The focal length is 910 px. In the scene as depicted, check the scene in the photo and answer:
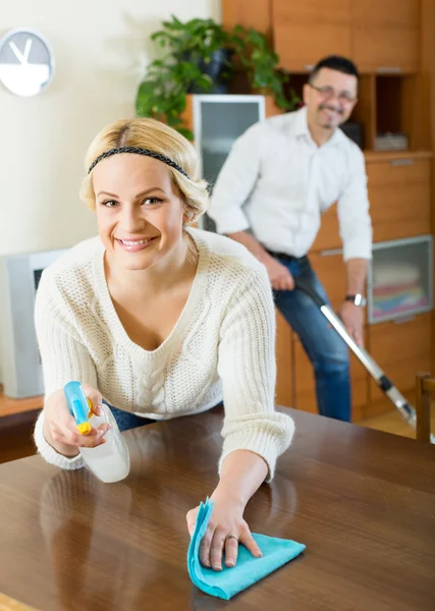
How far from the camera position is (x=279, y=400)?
4.20 meters

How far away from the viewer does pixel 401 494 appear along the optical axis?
1.48 metres

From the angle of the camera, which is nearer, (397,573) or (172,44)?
(397,573)

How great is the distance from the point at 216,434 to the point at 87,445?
1.27 ft

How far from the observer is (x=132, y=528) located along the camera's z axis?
1391mm

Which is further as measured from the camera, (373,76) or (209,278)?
(373,76)

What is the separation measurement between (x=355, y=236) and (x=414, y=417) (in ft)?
3.42

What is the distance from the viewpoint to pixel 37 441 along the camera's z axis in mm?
1685

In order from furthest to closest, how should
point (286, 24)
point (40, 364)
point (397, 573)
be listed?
1. point (286, 24)
2. point (40, 364)
3. point (397, 573)

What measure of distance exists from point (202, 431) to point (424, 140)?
128 inches

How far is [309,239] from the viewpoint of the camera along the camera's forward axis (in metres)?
3.56

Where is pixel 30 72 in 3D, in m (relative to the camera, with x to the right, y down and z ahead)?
(-0.71, -0.88, 3.43)

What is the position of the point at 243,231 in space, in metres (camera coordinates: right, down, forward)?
(0.10, -0.27, 3.33)

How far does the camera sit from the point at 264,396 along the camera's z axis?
170cm

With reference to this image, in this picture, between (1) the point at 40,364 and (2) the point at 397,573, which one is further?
(1) the point at 40,364

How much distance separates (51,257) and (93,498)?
6.46 feet

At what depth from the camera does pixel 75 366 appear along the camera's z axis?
1715 mm

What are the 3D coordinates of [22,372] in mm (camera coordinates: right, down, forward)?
(-719, 246, 3361)

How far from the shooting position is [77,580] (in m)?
1.23

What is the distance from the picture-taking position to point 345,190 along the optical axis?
353 cm

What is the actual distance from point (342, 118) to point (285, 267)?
1.93 feet

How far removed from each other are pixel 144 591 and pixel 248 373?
1.91 ft

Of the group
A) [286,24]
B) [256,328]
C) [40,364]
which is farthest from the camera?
[286,24]
